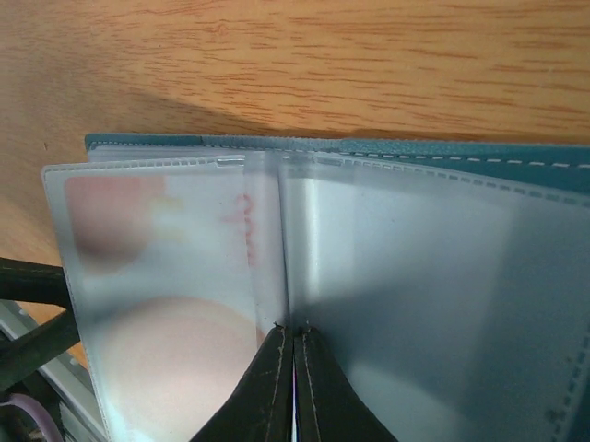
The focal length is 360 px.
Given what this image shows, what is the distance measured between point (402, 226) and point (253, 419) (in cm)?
4.4

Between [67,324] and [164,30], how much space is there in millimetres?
100

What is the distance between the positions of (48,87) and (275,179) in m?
0.12

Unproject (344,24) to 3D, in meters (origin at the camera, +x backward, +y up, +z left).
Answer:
(-0.071, 0.038, -0.010)

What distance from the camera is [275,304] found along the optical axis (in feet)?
0.31

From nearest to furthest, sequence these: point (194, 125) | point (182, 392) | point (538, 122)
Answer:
point (538, 122) → point (194, 125) → point (182, 392)

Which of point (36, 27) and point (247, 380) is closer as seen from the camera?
point (247, 380)

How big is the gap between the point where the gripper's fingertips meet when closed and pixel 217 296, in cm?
2.6

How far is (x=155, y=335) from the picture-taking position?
121 millimetres

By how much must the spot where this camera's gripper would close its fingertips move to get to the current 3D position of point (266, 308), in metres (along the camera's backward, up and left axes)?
(-0.001, 0.010, 0.007)

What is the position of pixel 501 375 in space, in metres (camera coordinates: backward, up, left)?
(-0.068, -0.030, -0.040)

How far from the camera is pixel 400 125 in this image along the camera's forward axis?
70mm

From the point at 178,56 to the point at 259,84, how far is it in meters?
0.03

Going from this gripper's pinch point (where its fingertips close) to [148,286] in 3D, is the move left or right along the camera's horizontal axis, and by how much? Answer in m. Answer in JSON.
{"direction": "left", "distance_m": 0.046}

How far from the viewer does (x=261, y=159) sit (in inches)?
3.37

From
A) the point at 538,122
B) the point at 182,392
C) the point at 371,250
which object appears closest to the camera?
the point at 538,122

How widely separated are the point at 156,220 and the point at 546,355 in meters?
0.10

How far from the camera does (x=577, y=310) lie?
0.06 meters

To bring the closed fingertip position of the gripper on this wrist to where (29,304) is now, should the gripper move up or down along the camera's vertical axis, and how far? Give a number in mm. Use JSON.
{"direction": "down", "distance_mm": 23}

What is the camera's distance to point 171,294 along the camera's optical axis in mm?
112

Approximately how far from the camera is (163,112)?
11.0cm

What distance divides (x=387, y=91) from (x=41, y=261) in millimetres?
214

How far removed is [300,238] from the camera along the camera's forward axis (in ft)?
0.29

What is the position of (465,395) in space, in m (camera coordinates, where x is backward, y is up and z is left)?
(-0.074, -0.036, -0.036)

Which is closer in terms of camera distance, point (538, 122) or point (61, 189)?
point (538, 122)

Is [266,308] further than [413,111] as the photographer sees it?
Yes

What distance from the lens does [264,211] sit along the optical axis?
8.9 centimetres
